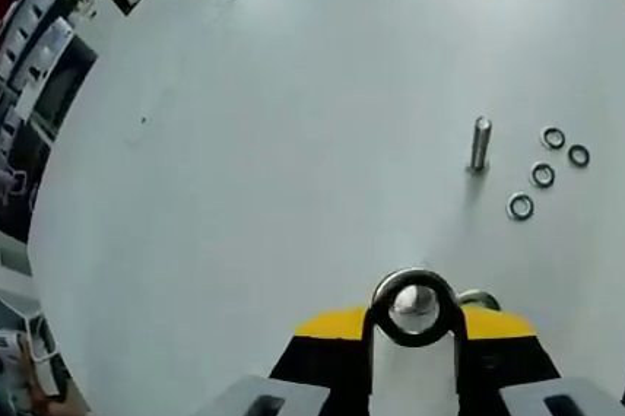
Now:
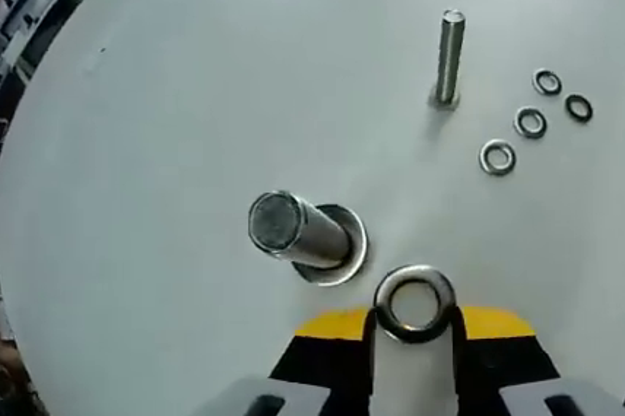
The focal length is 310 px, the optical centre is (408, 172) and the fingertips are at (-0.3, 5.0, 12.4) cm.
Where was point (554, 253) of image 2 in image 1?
[565, 272]
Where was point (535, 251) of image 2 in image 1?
[551, 273]
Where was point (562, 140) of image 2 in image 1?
[568, 186]
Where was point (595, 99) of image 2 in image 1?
[591, 145]
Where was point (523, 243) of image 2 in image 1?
[542, 268]
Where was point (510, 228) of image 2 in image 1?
[532, 258]
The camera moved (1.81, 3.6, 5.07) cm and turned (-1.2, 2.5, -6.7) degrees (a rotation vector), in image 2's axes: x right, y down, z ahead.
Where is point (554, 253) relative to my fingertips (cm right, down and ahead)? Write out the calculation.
In image 1: (565, 272)
Lens distortion: too large to triangulate
Depth ~ 13.8 cm
Right of the camera ~ 7.2 cm
Down from the camera ~ 4.0 cm
Offset = (right, down, depth) - fingertips = (7.2, 4.0, 13.8) - (-0.3, 5.0, 12.4) = (7.5, -1.0, 1.4) cm
Between the fingers? no
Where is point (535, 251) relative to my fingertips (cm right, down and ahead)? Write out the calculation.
In image 1: (551, 273)
Lens distortion: too large to triangulate
Depth ~ 13.9 cm
Right of the camera ~ 6.2 cm
Down from the camera ~ 3.9 cm
Offset = (right, down, depth) - fingertips = (6.2, 3.9, 13.9) - (-0.3, 5.0, 12.4) = (6.5, -1.1, 1.5) cm
Between the fingers? no
